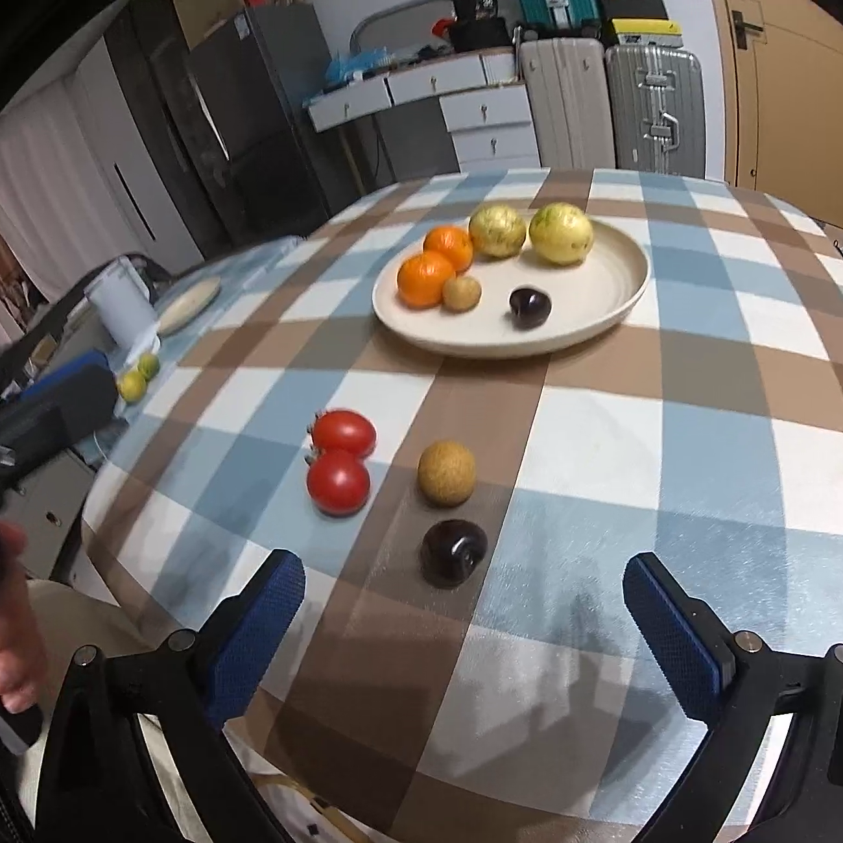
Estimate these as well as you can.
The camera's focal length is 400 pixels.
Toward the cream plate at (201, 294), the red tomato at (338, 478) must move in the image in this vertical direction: up.
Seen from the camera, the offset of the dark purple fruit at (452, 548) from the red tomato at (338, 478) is 5 cm to the right, 3 cm down and 2 cm back.
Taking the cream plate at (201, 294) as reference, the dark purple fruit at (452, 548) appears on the right side in the photo.
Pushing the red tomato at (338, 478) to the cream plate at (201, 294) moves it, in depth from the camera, farther
